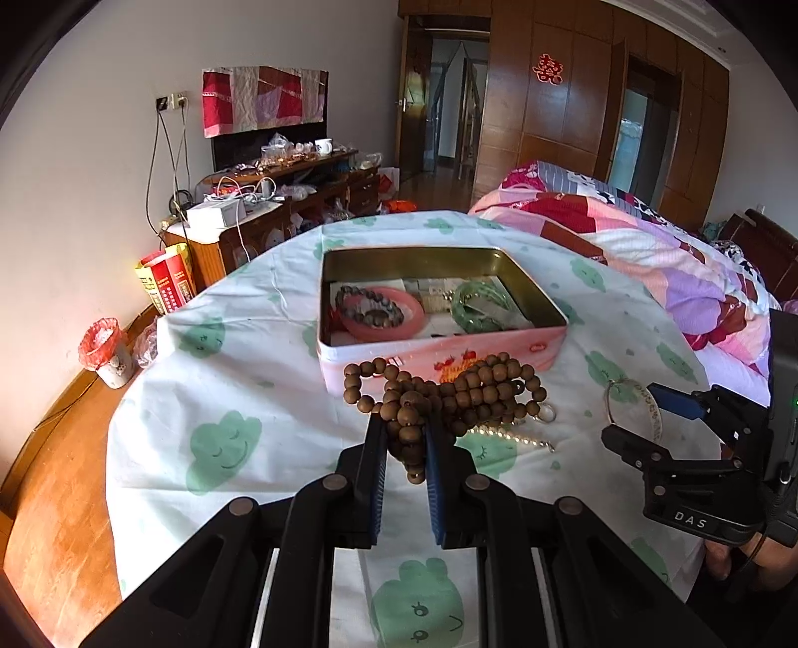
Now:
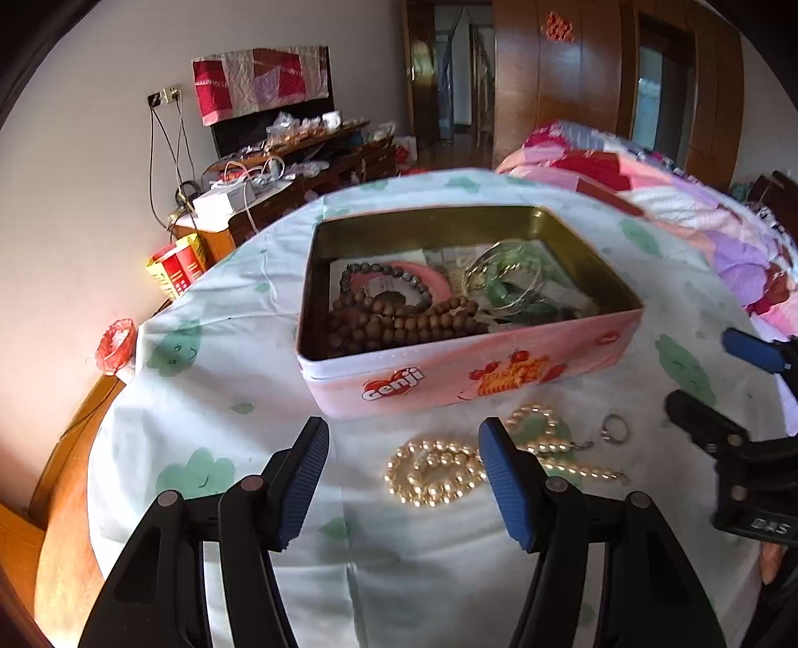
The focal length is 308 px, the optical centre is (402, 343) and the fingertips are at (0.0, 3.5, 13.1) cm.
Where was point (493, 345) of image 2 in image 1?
[450, 345]
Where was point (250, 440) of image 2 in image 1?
[274, 404]
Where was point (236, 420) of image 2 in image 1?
[261, 391]
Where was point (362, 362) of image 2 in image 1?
[362, 350]
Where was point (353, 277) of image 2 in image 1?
[345, 297]
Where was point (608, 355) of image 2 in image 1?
[541, 361]
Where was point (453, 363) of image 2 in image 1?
[423, 356]
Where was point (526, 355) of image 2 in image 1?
[474, 354]
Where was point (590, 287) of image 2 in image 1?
[532, 313]
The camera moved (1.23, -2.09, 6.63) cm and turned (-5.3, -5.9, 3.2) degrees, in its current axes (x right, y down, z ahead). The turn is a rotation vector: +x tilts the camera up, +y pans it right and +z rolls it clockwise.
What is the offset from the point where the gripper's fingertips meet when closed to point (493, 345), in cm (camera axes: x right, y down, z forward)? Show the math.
In image 1: (450, 345)
Lens distortion: small
With the camera's turn undone = (450, 345) rotated by (5.3, 5.9, -3.2) degrees = (483, 313)
Shift in y = 313 − 345 = -32 px
Pixels from centre = 313 − 343 = -30 px
Depth = (focal length × move down − pixels from centre × move ahead) ÷ shift = (308 × (-2.09) − (-30) × 6.63) ÷ (-32) = (-643.72 − (-198.9)) ÷ (-32) = -444.82 ÷ (-32) = 13.9 cm
Right of the camera ≈ 4.3 cm
Down from the camera ≈ 0.1 cm
From the fingertips = (right, down, depth) − fingertips = (4.3, 0.1, 13.9) − (0.0, 3.5, 13.1) = (4.3, -3.4, 0.8) cm
Between the fingers? no
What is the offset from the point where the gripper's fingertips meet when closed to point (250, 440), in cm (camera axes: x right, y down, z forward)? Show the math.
In image 1: (274, 404)
Lens distortion: too large to triangulate
Estimated depth ≈ 13.6 cm
Right of the camera ≈ -7.7 cm
Down from the camera ≈ 4.9 cm
From the fingertips = (right, down, depth) − fingertips = (-7.7, 4.9, 13.6) − (0.0, 3.5, 13.1) = (-7.7, 1.4, 0.5) cm
Between the fingers? no
